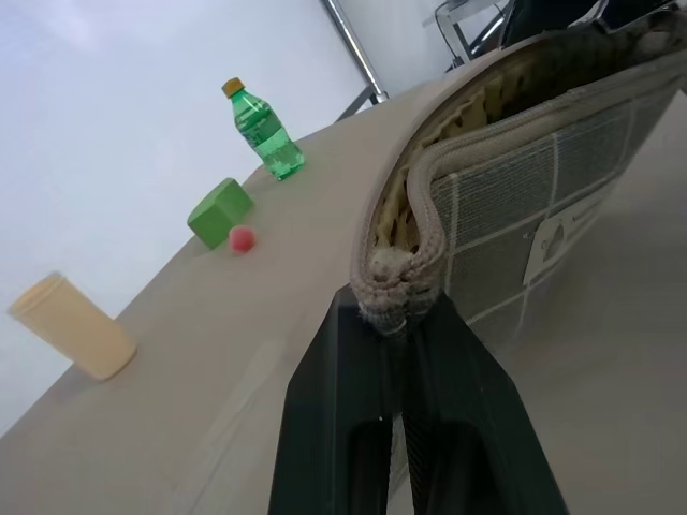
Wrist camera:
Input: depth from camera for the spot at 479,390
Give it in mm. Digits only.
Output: 63
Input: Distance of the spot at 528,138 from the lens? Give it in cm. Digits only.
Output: 10
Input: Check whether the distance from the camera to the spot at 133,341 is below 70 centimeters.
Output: yes
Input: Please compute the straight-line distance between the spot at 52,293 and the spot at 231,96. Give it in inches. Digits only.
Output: 14
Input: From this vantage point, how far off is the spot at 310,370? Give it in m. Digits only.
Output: 0.07
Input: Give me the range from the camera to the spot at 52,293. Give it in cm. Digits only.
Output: 42
